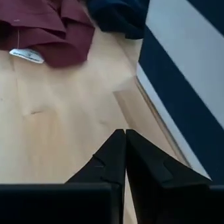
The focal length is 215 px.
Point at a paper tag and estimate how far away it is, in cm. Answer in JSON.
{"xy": [26, 55], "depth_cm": 33.2}
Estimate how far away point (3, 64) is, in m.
0.326
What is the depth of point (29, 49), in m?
0.331
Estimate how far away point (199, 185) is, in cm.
3.8
